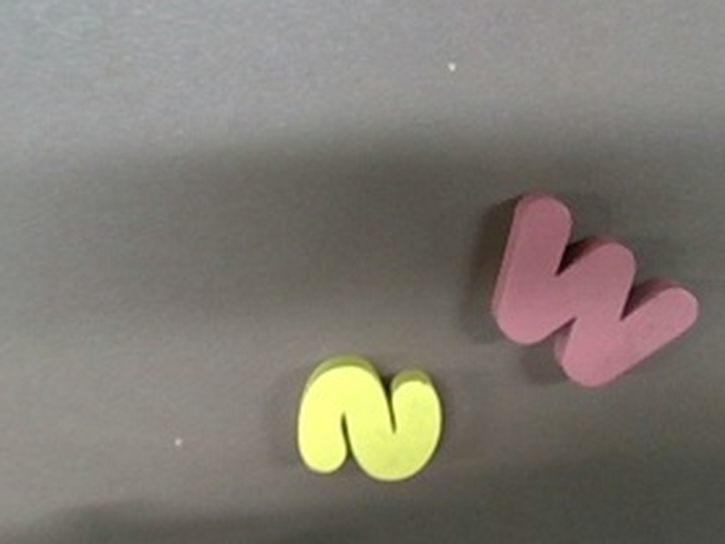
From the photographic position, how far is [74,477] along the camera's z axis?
0.185 meters

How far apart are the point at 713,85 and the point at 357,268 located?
69 mm

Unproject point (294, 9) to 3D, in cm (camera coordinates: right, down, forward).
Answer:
(-1.2, -4.4, 16.9)

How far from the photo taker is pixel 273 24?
169mm

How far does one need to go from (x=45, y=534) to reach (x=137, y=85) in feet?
0.277

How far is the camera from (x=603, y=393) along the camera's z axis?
18.7 cm

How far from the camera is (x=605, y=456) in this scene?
0.190m

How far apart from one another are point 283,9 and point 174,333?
6.0cm

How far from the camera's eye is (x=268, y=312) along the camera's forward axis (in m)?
0.180

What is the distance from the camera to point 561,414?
0.188 metres

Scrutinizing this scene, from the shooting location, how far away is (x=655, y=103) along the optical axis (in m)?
0.176

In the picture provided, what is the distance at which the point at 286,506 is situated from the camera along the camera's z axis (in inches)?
7.42

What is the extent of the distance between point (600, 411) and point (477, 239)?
40 millimetres

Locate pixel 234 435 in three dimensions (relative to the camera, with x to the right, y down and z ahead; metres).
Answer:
(-0.023, 0.029, 0.185)

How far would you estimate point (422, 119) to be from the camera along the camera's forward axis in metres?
0.174

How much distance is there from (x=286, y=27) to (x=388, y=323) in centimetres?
5.5

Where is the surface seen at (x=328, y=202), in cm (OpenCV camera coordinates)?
(-0.6, -1.2, 17.7)

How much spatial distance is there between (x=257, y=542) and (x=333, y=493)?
0.017 metres
